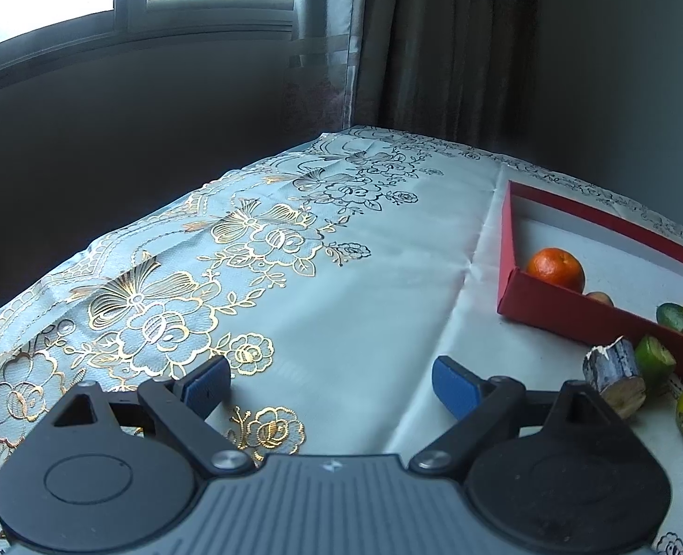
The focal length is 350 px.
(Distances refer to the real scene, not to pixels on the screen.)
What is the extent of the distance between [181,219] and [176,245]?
51mm

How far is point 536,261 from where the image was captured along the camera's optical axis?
0.679 feet

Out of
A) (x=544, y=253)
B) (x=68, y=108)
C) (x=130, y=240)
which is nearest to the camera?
(x=544, y=253)

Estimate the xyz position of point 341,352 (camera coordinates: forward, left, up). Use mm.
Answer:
(177, 0, -39)

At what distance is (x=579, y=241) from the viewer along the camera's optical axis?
297 millimetres

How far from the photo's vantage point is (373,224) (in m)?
0.295

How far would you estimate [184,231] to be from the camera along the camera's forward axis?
26.8 cm

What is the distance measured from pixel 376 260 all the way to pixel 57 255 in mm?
717

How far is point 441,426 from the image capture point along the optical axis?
0.143 metres

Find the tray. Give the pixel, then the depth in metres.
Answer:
(552, 313), 0.185 metres

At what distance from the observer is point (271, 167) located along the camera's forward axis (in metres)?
0.408

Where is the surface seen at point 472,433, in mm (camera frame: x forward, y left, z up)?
(70, -30, -36)

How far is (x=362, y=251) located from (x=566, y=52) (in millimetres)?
1252

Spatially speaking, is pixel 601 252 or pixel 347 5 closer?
pixel 601 252

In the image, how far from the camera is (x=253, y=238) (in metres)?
0.263

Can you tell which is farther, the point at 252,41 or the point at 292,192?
the point at 252,41

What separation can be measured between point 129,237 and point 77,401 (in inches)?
8.85

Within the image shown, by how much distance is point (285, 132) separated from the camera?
741mm
